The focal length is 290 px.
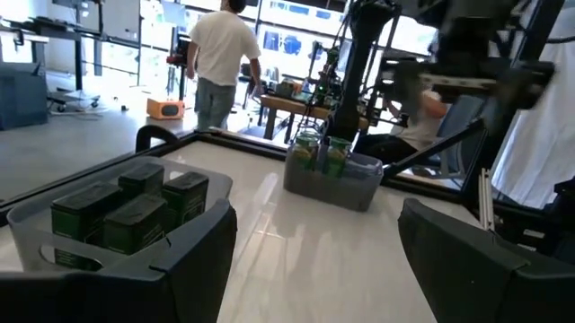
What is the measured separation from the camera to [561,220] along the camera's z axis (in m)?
0.646

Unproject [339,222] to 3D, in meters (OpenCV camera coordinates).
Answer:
(0.076, 0.090, 0.449)

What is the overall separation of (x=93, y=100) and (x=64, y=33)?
742mm

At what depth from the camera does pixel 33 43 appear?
275.4 centimetres

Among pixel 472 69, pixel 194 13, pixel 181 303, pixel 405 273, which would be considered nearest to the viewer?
pixel 181 303

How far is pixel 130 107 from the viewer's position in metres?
3.662

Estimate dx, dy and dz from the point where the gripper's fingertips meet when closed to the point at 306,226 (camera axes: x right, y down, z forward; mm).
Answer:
(14, 71, 314)

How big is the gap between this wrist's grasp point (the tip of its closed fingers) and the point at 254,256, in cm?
25.5

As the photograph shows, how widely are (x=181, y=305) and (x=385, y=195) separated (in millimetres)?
560

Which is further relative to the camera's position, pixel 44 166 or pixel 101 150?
pixel 101 150

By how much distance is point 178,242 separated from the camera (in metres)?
0.071

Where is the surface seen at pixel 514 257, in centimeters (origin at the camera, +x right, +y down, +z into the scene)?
(4.9, 2.0, 6.3)

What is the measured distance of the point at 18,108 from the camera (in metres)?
2.604

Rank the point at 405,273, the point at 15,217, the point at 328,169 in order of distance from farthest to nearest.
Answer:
the point at 328,169, the point at 405,273, the point at 15,217

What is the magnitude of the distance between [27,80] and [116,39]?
3.665 feet

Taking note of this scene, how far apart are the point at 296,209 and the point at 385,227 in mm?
145

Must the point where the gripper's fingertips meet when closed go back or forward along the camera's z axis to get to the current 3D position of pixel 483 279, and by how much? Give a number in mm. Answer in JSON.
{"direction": "back", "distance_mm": 44}

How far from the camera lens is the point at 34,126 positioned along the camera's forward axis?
2.678 m

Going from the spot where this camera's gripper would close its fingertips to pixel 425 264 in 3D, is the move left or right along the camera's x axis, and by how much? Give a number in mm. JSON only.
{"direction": "right", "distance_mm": 31}

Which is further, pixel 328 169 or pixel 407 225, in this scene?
pixel 328 169

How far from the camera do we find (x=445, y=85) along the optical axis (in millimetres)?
326

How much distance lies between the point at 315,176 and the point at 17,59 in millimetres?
3472

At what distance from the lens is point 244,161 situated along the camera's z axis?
60.6 centimetres

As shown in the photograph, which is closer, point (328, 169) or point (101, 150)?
point (328, 169)

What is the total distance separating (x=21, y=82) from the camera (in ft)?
8.468

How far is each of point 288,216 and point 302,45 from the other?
3.204m

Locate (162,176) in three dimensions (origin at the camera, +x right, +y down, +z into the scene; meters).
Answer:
(-0.155, 0.014, 0.352)
